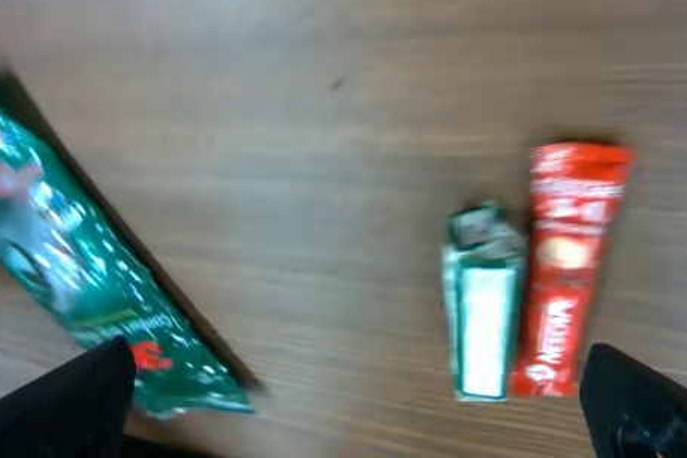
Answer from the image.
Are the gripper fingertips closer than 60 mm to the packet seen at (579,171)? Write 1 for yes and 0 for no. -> 0
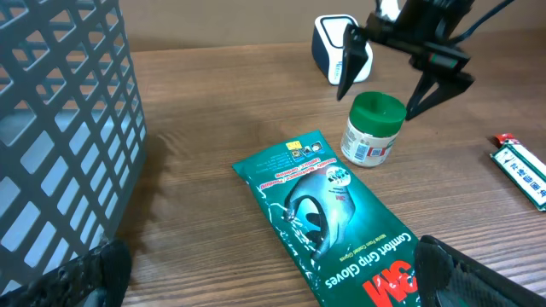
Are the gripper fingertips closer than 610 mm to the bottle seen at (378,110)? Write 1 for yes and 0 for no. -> 1
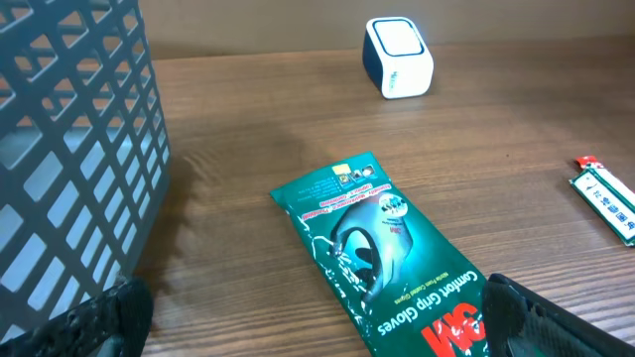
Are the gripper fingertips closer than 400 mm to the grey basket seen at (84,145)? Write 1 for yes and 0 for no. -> 1
